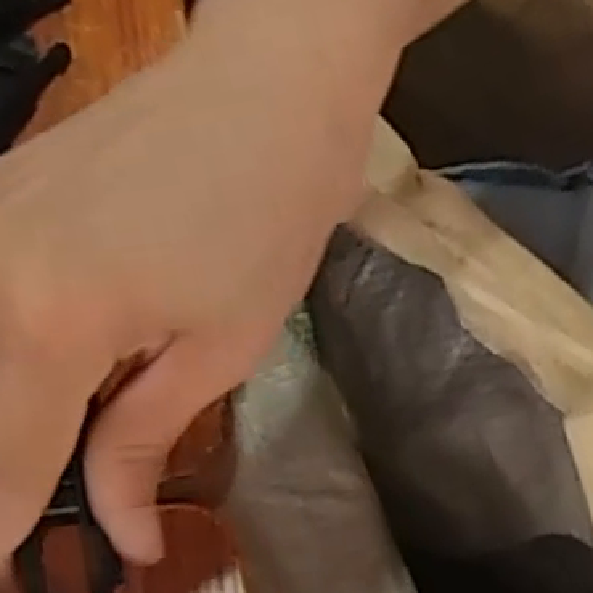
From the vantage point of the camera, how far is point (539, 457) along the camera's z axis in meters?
0.354

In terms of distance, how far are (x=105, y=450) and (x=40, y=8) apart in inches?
7.23

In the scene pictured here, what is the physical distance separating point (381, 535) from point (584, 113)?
12.36 inches

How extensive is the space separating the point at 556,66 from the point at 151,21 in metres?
0.300

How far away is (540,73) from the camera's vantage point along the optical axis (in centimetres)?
57.3

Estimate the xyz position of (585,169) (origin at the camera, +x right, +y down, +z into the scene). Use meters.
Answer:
(0.126, -0.055, 0.457)

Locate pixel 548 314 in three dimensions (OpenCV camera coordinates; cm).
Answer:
(7.2, 0.5, 29.6)

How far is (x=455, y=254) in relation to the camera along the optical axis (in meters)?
0.318

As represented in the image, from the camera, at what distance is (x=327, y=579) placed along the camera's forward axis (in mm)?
346

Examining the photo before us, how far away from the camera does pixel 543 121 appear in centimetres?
58.6

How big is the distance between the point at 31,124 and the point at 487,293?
147 mm

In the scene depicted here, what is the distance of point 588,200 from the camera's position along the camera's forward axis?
446 millimetres

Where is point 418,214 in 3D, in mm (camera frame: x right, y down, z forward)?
(41, -27, 347)

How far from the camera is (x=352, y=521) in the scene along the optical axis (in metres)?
0.358

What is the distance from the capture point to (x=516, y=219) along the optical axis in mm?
447

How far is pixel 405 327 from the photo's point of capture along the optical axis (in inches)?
16.39

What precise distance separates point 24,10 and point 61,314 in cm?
18.3
